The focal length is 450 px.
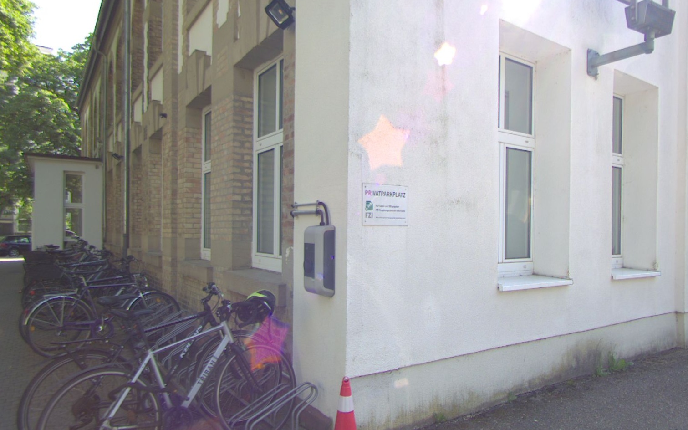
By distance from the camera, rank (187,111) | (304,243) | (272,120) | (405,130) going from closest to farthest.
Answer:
(304,243) < (405,130) < (272,120) < (187,111)

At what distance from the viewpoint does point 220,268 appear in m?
5.15

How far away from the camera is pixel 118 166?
11.7 m

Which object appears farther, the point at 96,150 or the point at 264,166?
the point at 96,150

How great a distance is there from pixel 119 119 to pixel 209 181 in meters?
7.24

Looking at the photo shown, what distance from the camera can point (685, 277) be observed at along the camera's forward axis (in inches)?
239

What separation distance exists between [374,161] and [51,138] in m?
33.3

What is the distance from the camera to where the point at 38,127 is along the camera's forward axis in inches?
1270

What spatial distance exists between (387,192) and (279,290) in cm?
141

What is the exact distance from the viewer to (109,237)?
1383 cm

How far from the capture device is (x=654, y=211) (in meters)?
5.77

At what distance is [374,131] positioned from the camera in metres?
3.18

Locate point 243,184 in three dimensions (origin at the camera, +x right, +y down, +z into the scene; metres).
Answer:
(-1.20, -0.35, 5.33)

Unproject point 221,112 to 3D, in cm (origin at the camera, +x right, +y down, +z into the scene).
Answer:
(-145, -116, 533)

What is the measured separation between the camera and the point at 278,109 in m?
4.08

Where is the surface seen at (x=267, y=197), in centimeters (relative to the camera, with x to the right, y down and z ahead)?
(-91, -20, 530)

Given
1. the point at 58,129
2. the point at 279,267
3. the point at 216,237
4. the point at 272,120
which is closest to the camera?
the point at 279,267

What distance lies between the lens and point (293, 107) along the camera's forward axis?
361 cm

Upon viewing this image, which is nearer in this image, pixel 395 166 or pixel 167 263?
pixel 395 166

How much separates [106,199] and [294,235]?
1399 cm

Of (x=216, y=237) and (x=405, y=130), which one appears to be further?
(x=216, y=237)

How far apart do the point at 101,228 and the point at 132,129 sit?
6458mm

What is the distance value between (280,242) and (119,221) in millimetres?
8904
